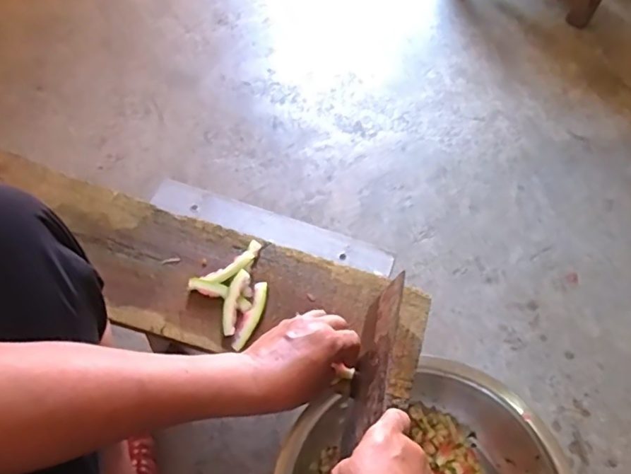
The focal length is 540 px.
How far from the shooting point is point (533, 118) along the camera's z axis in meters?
1.025

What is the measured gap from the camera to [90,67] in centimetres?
103.3

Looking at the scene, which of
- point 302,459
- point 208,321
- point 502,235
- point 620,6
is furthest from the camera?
point 620,6

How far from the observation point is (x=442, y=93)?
3.440ft

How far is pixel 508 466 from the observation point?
2.238ft

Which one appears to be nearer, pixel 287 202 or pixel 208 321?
pixel 208 321

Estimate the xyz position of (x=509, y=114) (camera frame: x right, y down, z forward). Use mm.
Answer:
(376, -238, 1029)

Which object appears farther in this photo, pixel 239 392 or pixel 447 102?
pixel 447 102

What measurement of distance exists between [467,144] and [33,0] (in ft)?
3.057

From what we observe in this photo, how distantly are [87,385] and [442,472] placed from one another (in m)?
0.492

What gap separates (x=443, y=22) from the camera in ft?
3.817

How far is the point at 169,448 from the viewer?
70.2cm

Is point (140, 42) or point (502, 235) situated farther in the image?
point (140, 42)

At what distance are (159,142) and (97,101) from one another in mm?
140

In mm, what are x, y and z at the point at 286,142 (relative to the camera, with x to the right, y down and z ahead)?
(-53, -172, 980)

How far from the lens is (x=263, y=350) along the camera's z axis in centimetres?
46.6

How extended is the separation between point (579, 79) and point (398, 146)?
1.407ft

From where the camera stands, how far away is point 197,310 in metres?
0.575

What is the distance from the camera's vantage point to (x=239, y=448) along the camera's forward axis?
2.336ft

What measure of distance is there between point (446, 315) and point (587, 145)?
0.461m

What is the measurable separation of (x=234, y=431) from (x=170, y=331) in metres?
0.228

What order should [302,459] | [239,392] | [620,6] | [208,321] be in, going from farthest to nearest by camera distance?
[620,6]
[302,459]
[208,321]
[239,392]

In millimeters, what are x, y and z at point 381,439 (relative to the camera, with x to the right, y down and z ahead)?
(46, 142, 373)
